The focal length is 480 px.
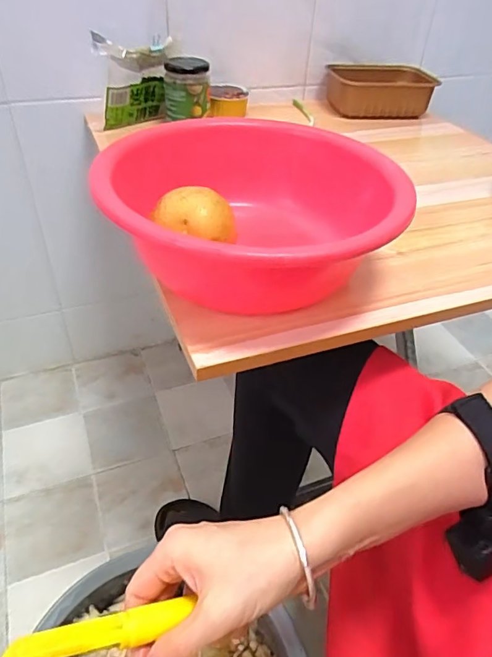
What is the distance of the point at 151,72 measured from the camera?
2.370ft

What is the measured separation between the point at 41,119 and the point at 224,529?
0.74 metres

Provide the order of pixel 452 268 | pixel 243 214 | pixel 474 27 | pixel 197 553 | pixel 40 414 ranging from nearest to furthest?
pixel 197 553, pixel 452 268, pixel 243 214, pixel 40 414, pixel 474 27

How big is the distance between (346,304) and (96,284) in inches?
29.46

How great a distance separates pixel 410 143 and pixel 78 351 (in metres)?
0.83

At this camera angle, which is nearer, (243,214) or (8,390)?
(243,214)

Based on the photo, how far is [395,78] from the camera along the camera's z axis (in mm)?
894

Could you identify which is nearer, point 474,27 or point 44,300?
point 44,300

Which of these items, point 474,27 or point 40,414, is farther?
point 474,27

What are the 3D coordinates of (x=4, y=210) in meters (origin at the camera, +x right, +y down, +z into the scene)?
(-0.448, -0.220, 0.892)

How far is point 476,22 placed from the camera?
116.2 centimetres

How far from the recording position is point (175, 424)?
101.9 centimetres

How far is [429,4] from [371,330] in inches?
42.02

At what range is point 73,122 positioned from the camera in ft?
2.60

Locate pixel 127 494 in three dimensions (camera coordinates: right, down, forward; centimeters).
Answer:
(-21.8, 30.6, 88.5)

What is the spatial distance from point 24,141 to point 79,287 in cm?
32.9

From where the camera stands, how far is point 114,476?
2.999 ft

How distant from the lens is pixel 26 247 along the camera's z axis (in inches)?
37.64

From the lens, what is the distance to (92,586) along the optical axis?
1.612ft

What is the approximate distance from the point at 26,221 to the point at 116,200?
2.172ft

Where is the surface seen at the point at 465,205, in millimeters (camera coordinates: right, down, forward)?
(283, -159, 620)

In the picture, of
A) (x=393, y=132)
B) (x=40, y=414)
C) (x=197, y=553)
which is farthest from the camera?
(x=40, y=414)

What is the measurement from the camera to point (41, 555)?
2.612 feet
